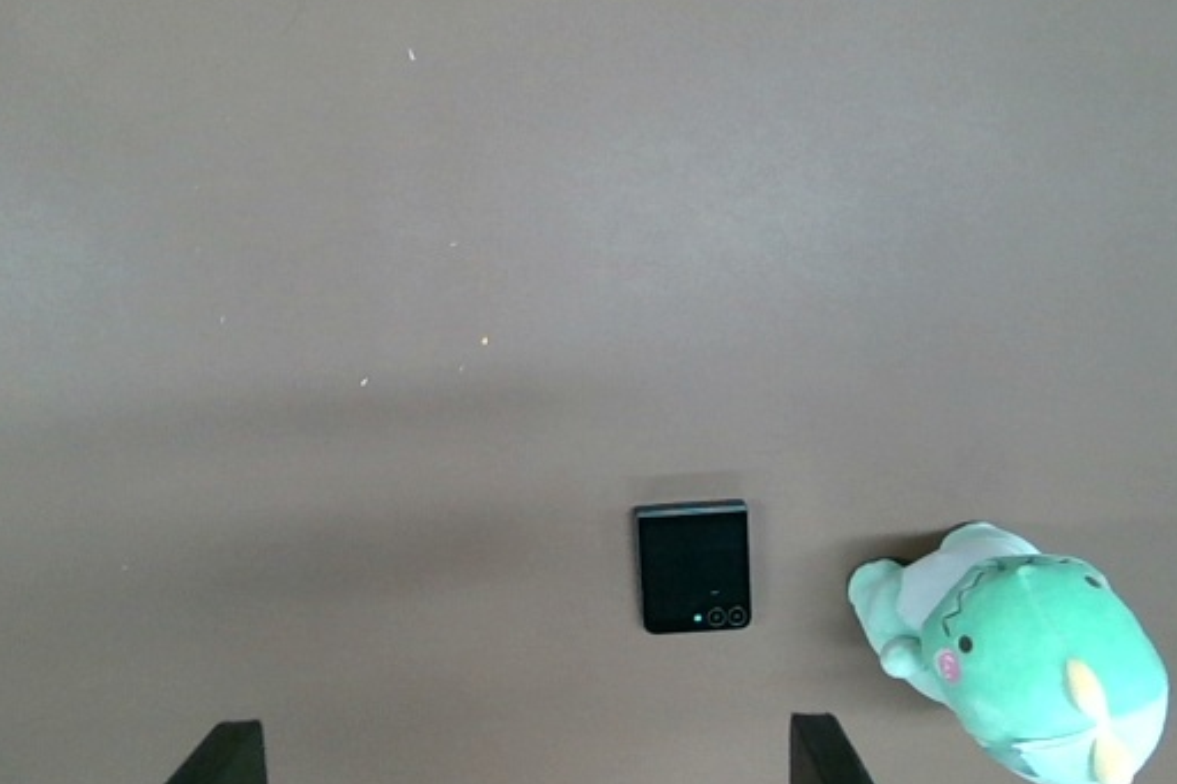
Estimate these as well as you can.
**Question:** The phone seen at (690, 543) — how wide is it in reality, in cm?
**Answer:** Maybe 6.9cm.

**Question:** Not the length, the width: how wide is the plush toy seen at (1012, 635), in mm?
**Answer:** Roughly 96mm.

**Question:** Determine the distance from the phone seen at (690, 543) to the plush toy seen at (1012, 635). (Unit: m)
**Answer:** About 0.206m.

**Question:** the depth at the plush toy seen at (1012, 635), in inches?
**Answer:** 16.1in, roughly.

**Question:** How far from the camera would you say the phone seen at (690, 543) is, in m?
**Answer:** Roughly 0.567m.

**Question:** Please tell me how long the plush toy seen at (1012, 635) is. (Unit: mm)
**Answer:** It comes to about 149mm.

